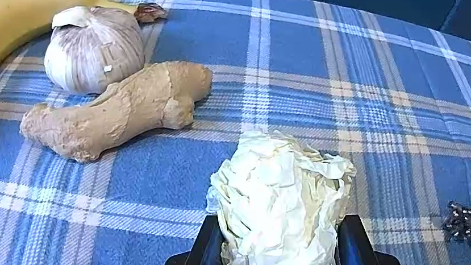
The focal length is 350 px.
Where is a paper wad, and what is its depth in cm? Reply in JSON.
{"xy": [279, 197], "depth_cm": 10.1}
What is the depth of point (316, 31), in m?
0.231
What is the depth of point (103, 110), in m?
0.134
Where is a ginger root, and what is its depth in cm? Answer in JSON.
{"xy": [162, 94], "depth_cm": 14.5}
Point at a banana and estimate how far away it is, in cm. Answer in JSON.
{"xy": [20, 12], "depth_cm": 15.5}
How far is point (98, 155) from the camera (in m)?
0.137
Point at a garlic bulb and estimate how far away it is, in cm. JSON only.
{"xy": [95, 48], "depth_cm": 14.2}
